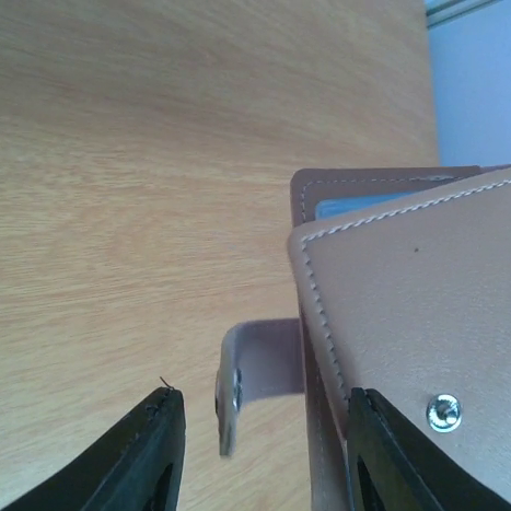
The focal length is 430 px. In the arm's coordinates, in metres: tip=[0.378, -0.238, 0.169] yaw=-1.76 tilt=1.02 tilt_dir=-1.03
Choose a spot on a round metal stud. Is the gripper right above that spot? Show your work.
Round metal stud: at (443, 407)
Going straight down, the gripper lands at: (3, 364)
Gap right in the picture ≈ 0.029 m
Gap up in the picture ≈ 0.001 m
Picture right, in the arm's axes = (cos(yaw), sin(yaw)) = (cos(-1.76), sin(-1.76)) = (-0.188, -0.982)
Picture up, in the arm's axes = (-sin(yaw), cos(yaw)) = (0.982, -0.188)
Move = gap right × picture right + gap up × picture up = 0.029 × (-0.188, -0.982) + 0.001 × (0.982, -0.188) = (-0.004, -0.029) m
Target = tip + move = (0.378, -0.238) + (-0.004, -0.029) = (0.374, -0.267) m
Distance to move = √((-0.004)² + (-0.029)²) = 0.029 m
Lined up (within 0.02 m)? 0.029 ≥ 0.02, so no
